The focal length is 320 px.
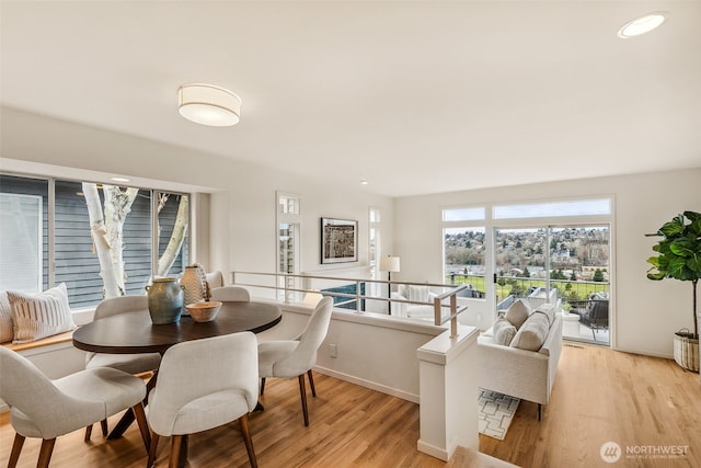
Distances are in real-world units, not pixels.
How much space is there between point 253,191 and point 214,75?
2360 mm

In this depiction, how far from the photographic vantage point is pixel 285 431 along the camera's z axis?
221cm

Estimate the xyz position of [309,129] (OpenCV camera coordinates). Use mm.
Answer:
(-385, -975, 2961)

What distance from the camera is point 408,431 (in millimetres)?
2225

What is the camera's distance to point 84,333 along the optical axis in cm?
183

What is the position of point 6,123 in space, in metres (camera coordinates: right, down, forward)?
(-2.64, -0.85, 2.42)

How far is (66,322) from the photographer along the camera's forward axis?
2941 millimetres

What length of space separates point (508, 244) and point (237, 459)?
18.0 feet

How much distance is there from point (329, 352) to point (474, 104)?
255cm

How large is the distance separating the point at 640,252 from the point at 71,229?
7344mm

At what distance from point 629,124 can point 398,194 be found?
422cm

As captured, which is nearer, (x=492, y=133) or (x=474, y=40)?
(x=474, y=40)

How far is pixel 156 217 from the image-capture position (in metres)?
3.86

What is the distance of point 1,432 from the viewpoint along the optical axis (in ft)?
7.34

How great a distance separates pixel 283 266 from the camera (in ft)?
15.4

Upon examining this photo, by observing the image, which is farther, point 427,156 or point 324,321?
point 427,156

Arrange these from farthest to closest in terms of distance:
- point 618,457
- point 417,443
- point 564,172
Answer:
point 564,172 > point 618,457 > point 417,443

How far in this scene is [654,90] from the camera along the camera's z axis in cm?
216

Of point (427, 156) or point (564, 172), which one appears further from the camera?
point (564, 172)

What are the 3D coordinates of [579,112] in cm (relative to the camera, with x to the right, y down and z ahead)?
(183, -97, 252)

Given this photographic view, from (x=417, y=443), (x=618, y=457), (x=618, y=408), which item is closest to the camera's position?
(x=417, y=443)

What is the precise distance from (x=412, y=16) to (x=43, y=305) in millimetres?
3669

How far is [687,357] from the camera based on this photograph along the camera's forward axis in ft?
13.1
